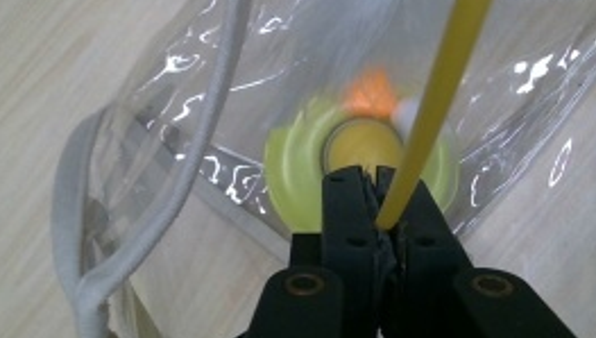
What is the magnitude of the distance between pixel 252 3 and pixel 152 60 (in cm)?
6.6

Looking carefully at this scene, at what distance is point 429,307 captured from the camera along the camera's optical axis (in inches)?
3.23

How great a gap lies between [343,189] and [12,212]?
0.844 ft

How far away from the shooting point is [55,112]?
0.986 ft

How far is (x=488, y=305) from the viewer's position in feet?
0.220

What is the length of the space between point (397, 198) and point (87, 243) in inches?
3.34

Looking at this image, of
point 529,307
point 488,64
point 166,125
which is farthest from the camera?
point 166,125

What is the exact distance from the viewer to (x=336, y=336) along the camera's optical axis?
0.062 metres

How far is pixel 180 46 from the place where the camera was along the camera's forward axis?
290mm

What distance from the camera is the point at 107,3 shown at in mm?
297

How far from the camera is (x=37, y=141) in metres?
0.302

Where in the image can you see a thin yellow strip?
[452,37]

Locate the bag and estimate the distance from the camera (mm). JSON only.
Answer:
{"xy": [583, 82], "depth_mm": 260}

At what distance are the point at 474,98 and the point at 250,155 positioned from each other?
12.9cm

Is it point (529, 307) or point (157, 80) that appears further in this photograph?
point (157, 80)

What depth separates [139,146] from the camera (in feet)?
0.959

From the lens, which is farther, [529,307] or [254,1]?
[254,1]

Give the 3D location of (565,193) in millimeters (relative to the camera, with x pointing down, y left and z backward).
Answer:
(14, -146, -260)

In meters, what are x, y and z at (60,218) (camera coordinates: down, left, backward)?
(0.014, 0.068, -0.143)
